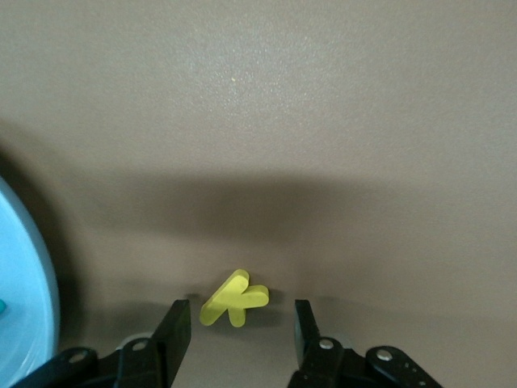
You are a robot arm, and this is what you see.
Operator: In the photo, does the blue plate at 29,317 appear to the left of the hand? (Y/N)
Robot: Y.
